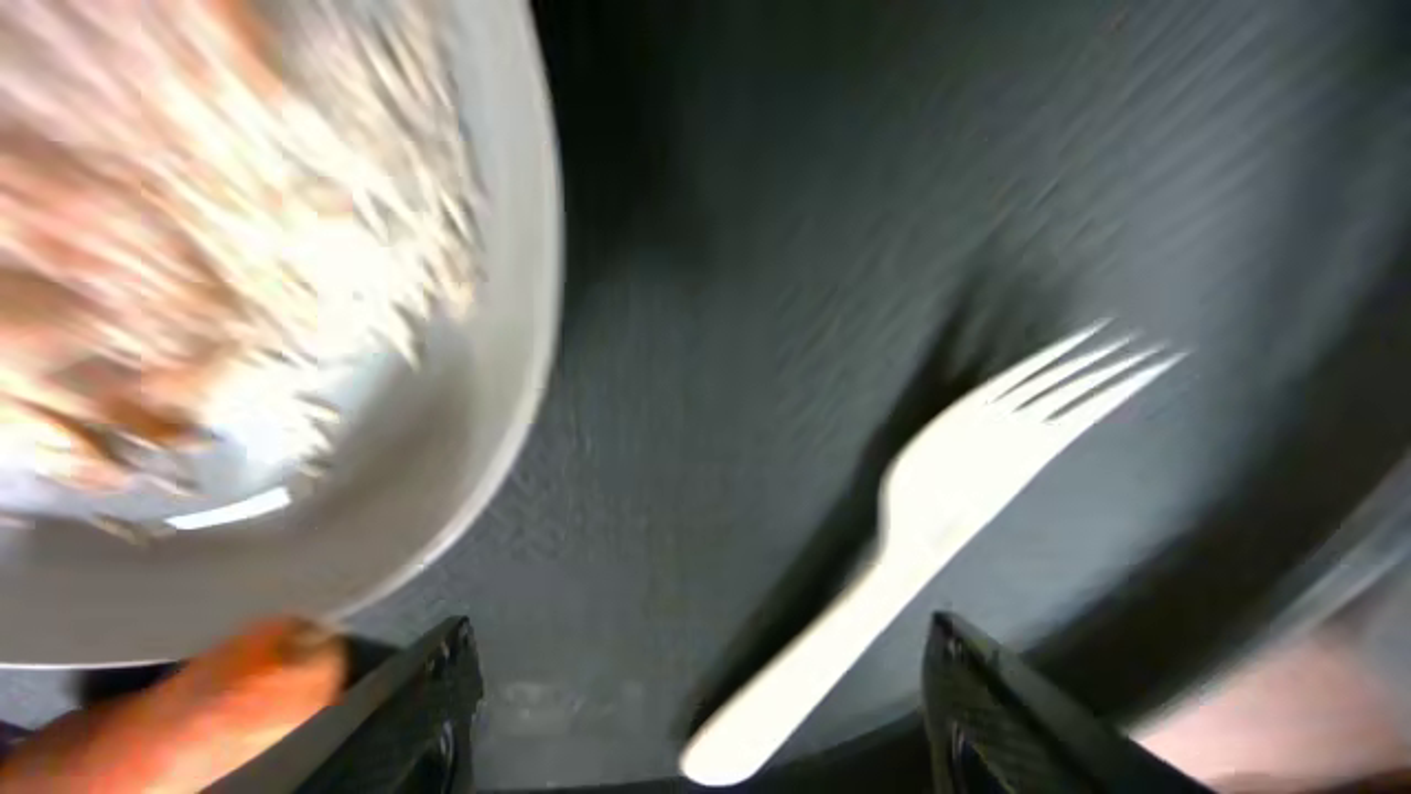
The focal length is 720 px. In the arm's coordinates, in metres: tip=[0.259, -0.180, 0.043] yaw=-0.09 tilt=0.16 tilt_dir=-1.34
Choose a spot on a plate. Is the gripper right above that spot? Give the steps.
Plate: at (477, 398)
Spot straight below the gripper: (689, 428)
Gap right in the picture ≈ -0.035 m
Gap up in the picture ≈ 0.015 m
Picture right, in the arm's axes = (cos(yaw), sin(yaw)) = (cos(-0.09), sin(-0.09)) = (0.996, -0.090)
Picture up, in the arm's axes = (-sin(yaw), cos(yaw)) = (0.090, 0.996)
Move = gap right * picture right + gap up * picture up = -0.035 * (0.996, -0.090) + 0.015 * (0.090, 0.996) = (-0.034, 0.018) m
New position = tip + move = (0.259, -0.180) + (-0.034, 0.018) = (0.225, -0.162) m
Length of the move = sqrt((-0.034)^2 + 0.018^2) = 0.038 m
Lined up (within 0.02 m)? 0.038 >= 0.02, so no
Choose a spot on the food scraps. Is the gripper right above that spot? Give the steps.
Food scraps: at (221, 199)
Spot straight below the gripper: (689, 428)
Gap right in the picture ≈ -0.065 m
Gap up in the picture ≈ 0.047 m
Picture right, in the arm's axes = (cos(yaw), sin(yaw)) = (cos(-0.09), sin(-0.09)) = (0.996, -0.090)
Picture up, in the arm's axes = (-sin(yaw), cos(yaw)) = (0.090, 0.996)
Move = gap right * picture right + gap up * picture up = -0.065 * (0.996, -0.090) + 0.047 * (0.090, 0.996) = (-0.061, 0.053) m
New position = tip + move = (0.259, -0.180) + (-0.061, 0.053) = (0.198, -0.127) m
Length of the move = sqrt((-0.061)^2 + 0.053^2) = 0.081 m
Lined up (within 0.02 m)? 0.081 >= 0.02, so no
